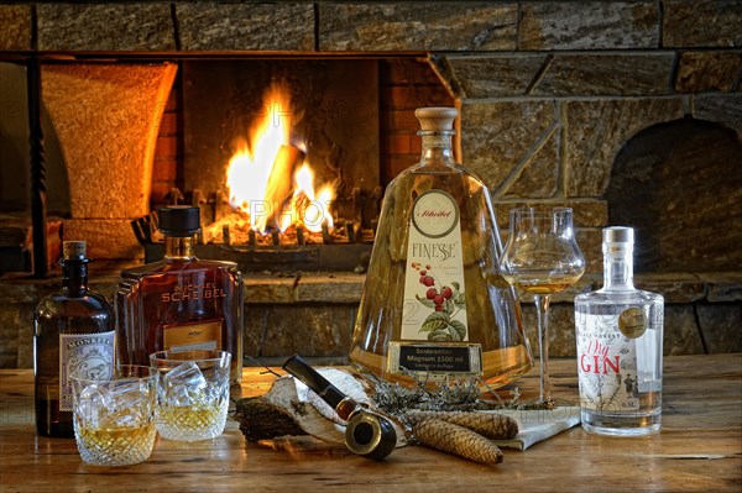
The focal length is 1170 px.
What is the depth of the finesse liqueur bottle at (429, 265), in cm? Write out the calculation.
Edges: (426, 107), (410, 384)
True span ≈ 33.9 cm
Span in the image = √((426 - 410)² + (384 - 107)²) = 277 px
Depth = focal length · true span / span in the image = 1170 · 33.9 / 277 = 143.2 cm
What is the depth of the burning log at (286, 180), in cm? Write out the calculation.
Edges: (294, 144), (267, 226)
True span ≈ 23.3 cm
Span in the image = √((294 - 267)² + (226 - 144)²) = 86 px
Depth = focal length · true span / span in the image = 1170 · 23.3 / 86 = 317.0 cm
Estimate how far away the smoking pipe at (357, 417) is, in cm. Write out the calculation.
Edges: (282, 367), (396, 446)
True span ≈ 13.7 cm
Span in the image = √((396 - 282)² + (446 - 367)²) = 139 px
Depth = focal length · true span / span in the image = 1170 · 13.7 / 139 = 115.3 cm
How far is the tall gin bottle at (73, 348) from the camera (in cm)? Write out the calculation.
Edges: (73, 240), (73, 437)
True span ≈ 20.9 cm
Span in the image = 437 - 240 = 197 px
Depth = focal length · true span / span in the image = 1170 · 20.9 / 197 = 124.1 cm
